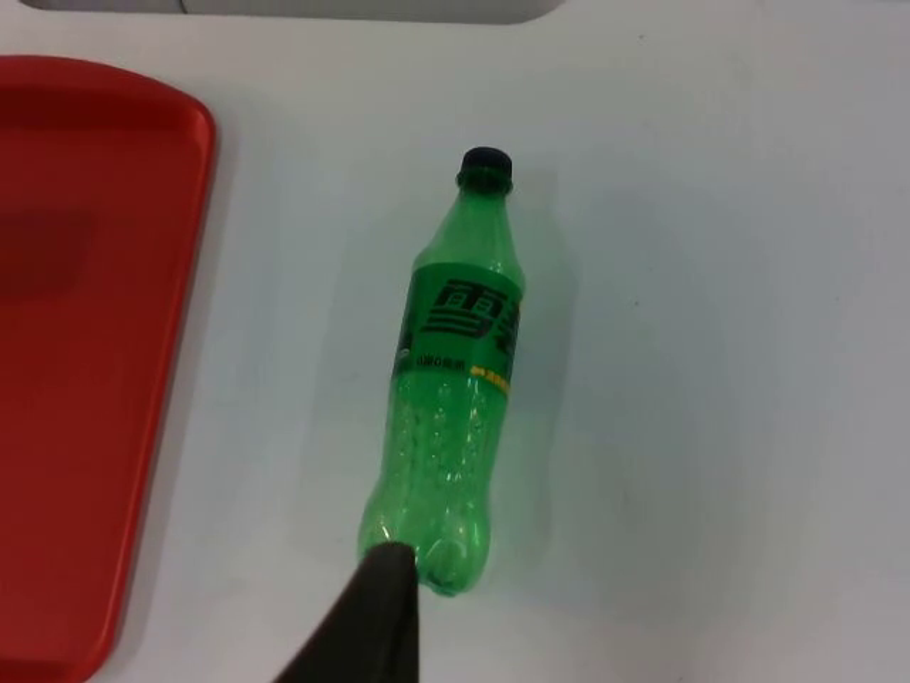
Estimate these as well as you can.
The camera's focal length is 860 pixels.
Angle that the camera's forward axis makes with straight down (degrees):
25 deg
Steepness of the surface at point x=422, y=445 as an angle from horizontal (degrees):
12 deg
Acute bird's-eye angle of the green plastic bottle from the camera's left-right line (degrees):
80 deg
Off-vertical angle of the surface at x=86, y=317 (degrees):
90 deg
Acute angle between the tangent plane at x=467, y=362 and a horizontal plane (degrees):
20 deg
